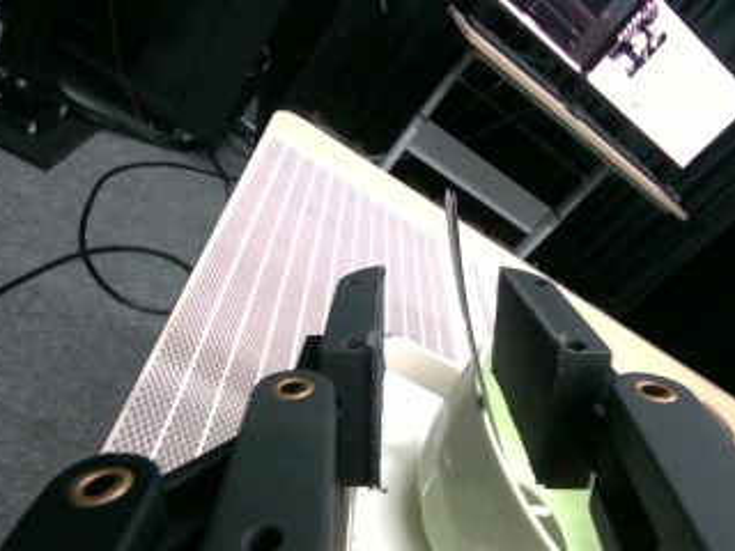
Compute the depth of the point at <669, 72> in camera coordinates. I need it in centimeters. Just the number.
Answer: 177.8
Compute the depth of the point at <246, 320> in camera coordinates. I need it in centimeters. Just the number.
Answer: 22.5
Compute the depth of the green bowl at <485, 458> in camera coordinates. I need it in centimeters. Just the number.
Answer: 14.6
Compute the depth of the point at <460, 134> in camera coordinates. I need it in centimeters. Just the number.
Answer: 216.7
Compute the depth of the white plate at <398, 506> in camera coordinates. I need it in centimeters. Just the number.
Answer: 19.4
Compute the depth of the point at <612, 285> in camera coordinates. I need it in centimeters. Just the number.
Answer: 259.9
